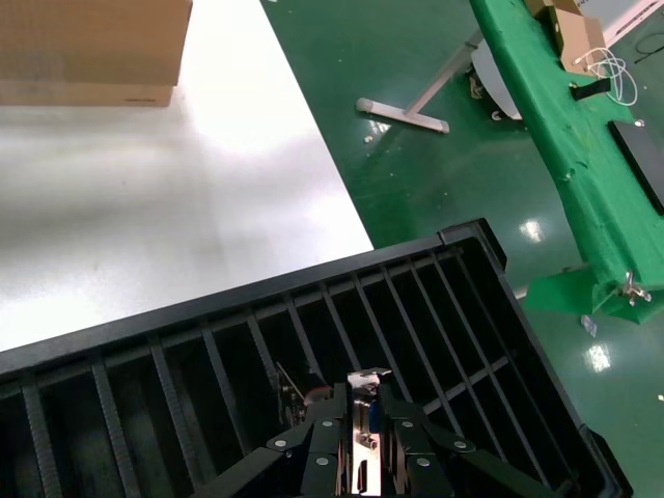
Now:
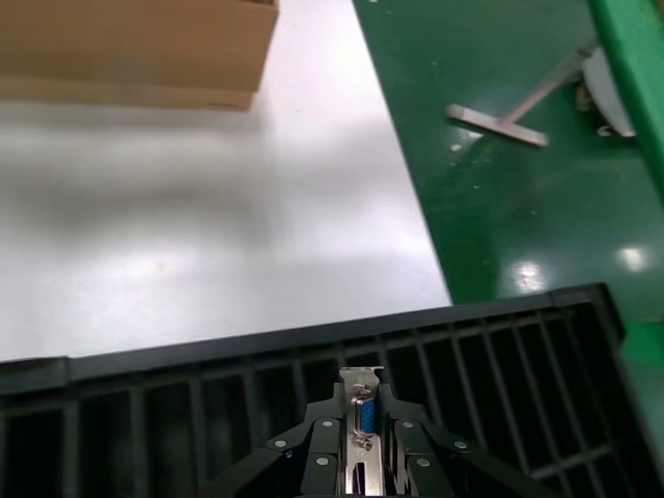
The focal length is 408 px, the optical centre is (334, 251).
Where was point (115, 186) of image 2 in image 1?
[35, 187]
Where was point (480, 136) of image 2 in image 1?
[389, 127]
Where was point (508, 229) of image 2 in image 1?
[425, 211]
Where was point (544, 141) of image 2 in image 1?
[446, 128]
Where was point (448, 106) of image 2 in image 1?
[357, 100]
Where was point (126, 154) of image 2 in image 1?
[42, 154]
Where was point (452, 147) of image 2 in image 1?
[366, 139]
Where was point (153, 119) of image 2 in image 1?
[67, 117]
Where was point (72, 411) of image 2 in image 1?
[34, 402]
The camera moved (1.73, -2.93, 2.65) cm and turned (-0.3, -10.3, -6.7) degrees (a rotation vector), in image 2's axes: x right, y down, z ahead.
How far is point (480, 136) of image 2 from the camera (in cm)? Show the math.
In image 1: (389, 127)
Lens distortion: small
Corrected for the turn = (389, 127) rotated by (0.3, 10.3, 6.7) degrees = (482, 131)
Shift in y = 131 - 136 = -5 px, too small to triangulate
Estimated depth ≈ 179.5 cm
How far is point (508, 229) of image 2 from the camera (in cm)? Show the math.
In image 1: (425, 211)
Lens distortion: small
Corrected for the turn = (425, 211) rotated by (0.3, 10.3, 6.7) degrees = (511, 222)
Shift in y = 222 - 229 = -7 px, too small to triangulate
Estimated depth ≈ 165.2 cm
